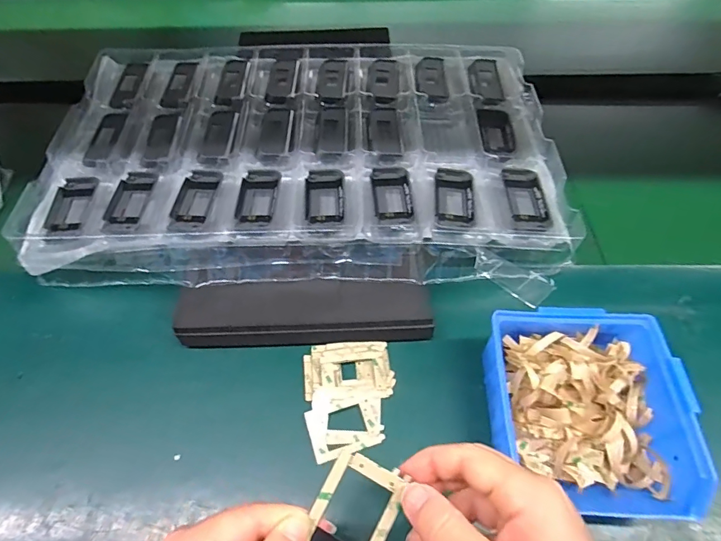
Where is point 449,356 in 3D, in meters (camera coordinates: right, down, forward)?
(0.077, 0.075, 0.385)

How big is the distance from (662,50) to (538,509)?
1.07 m

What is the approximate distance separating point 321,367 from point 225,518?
16.4 cm

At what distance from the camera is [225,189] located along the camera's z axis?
0.41 metres

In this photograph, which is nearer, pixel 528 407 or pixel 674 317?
pixel 528 407

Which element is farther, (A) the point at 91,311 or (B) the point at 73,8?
(B) the point at 73,8

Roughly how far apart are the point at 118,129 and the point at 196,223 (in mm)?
170

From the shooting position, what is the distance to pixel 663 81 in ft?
2.06

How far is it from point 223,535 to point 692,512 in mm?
286

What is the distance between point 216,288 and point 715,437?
0.42m

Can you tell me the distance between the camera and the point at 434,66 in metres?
0.53

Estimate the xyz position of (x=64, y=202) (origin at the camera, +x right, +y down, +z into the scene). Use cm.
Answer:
(-28.3, -6.5, 40.9)

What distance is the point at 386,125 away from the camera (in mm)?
463

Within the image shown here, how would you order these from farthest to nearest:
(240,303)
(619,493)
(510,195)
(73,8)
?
(73,8) → (510,195) → (240,303) → (619,493)

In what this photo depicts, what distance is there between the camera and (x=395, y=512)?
0.741 feet

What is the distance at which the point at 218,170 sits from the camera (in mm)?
424

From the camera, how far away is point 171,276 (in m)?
0.39

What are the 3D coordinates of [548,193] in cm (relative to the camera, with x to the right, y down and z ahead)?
(17.7, -7.3, 41.9)

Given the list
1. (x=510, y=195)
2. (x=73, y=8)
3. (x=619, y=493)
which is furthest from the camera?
(x=73, y=8)

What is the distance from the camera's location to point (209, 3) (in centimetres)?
90.1

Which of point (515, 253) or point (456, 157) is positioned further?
point (456, 157)

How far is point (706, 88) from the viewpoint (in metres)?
0.61

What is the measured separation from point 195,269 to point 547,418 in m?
0.30
